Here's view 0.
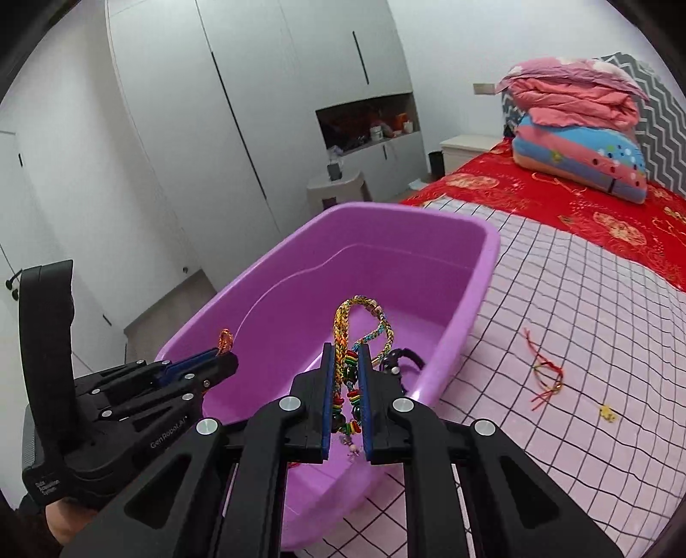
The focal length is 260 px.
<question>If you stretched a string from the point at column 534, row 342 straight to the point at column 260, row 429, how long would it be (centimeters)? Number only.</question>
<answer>40</answer>
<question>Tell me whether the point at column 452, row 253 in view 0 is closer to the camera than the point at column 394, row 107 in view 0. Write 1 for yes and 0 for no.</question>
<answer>1</answer>
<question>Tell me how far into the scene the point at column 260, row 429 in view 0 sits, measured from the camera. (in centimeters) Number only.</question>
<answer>6</answer>
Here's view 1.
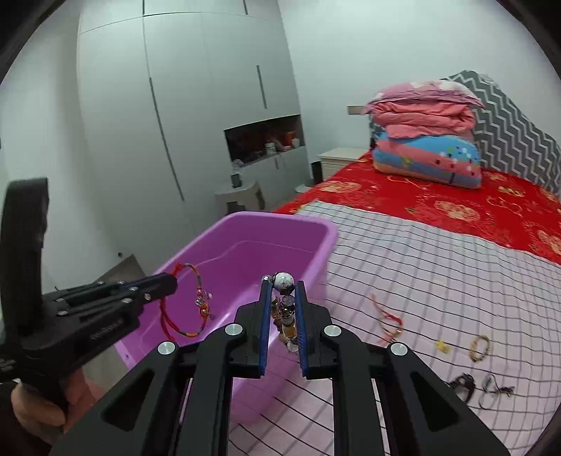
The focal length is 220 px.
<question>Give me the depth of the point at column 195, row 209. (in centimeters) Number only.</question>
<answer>157</answer>
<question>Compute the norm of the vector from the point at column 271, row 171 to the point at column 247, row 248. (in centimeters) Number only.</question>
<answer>172</answer>
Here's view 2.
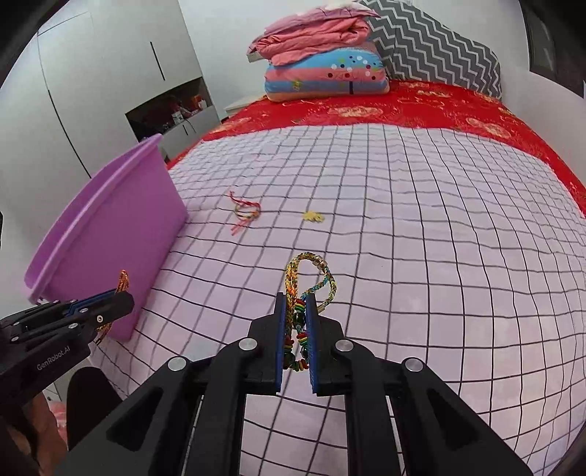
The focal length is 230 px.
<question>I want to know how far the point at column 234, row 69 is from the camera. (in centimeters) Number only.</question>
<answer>161</answer>
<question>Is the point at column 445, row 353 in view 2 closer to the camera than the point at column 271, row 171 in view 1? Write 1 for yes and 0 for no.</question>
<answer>1</answer>
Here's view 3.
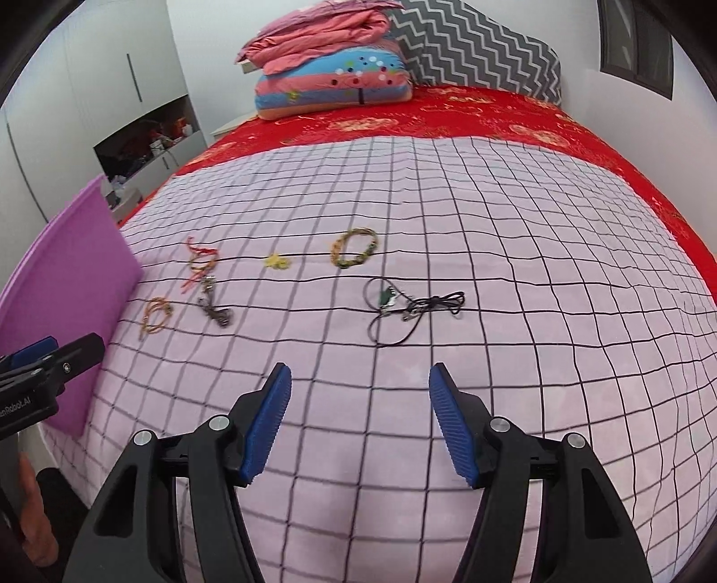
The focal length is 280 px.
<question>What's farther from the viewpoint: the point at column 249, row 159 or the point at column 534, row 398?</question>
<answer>point at column 249, row 159</answer>
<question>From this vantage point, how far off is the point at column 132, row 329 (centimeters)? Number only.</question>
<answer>27</answer>
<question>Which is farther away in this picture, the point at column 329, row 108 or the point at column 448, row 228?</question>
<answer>point at column 329, row 108</answer>
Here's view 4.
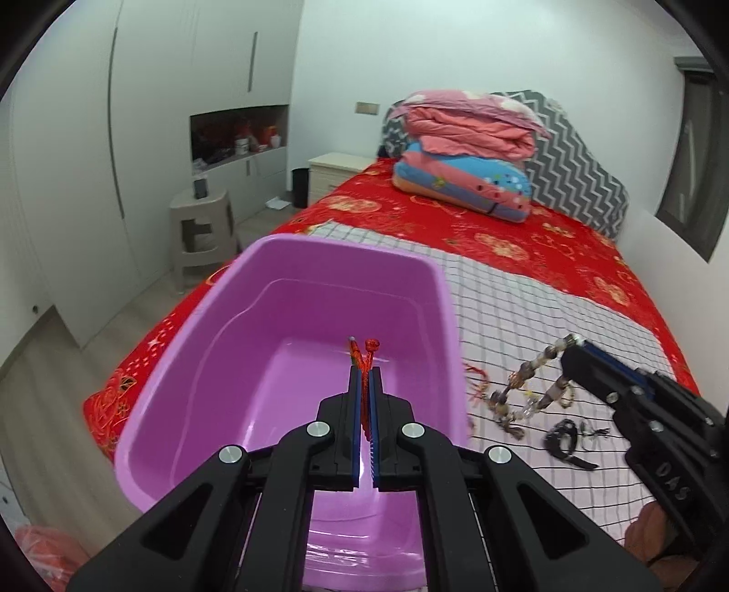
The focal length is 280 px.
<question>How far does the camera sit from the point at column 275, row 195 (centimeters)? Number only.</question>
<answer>218</answer>
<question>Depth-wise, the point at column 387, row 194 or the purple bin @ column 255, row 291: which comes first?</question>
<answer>purple bin @ column 255, row 291</answer>
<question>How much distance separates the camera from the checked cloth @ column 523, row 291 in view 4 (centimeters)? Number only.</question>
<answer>69</answer>
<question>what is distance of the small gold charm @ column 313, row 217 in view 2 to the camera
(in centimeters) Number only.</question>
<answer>36</answer>
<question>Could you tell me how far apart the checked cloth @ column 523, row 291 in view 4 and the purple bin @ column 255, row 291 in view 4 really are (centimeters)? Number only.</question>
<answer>68</answer>
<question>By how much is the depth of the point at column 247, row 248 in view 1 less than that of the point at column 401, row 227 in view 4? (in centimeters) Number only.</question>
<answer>40</answer>
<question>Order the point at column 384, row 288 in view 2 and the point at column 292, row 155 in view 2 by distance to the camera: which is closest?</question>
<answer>point at column 384, row 288 in view 2</answer>
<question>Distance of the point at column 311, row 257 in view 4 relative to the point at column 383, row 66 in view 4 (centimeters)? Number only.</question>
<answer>196</answer>
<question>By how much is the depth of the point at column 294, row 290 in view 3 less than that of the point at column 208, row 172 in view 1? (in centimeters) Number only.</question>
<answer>128</answer>
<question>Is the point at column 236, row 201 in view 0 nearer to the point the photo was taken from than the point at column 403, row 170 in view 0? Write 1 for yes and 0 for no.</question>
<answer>1</answer>
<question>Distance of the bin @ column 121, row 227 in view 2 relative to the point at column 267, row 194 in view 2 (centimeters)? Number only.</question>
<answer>27</answer>
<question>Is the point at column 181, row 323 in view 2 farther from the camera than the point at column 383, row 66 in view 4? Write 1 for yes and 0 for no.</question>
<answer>0</answer>
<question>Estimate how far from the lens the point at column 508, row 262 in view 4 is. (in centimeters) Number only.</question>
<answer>82</answer>
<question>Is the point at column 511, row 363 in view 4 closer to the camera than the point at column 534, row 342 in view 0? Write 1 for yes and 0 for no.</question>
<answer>0</answer>
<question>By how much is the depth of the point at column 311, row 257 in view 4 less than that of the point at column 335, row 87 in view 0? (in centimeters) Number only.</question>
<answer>97</answer>
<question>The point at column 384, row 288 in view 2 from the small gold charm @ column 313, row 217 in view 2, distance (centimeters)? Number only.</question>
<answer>16</answer>
